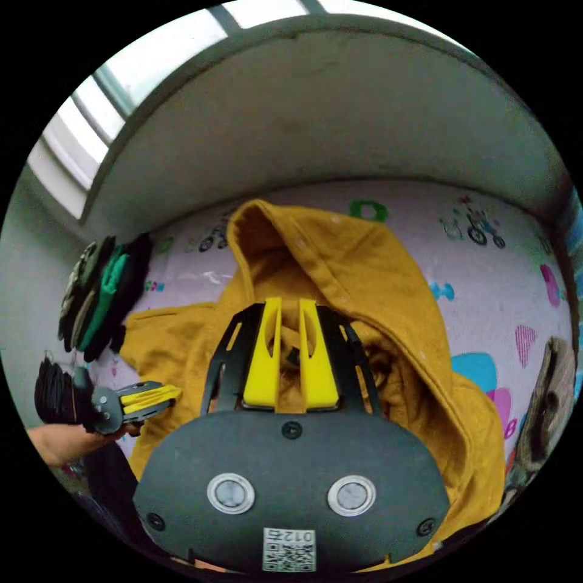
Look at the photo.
What distance separates point <242, 430> from the camera? Use millimeters. Roughly is fine. Just the number.
=> 42
how far away is point <332, 447> from the camera in this shot
Use millimeters. Roughly is fine. Just the number.
=> 38
the camera and point <379, 431> less than 31mm apart?
=> no
please estimate depth for point <259, 437>
Use millimeters. Roughly is fine. Just the number.
=> 41
How far off is point <261, 435> from whoever took this picture? Use millimeters. Roughly is fine. Just the number.
=> 42
What depth does the camera see point <320, 429> at? Use millimeters. Roughly is fine. Just the number.
=> 44
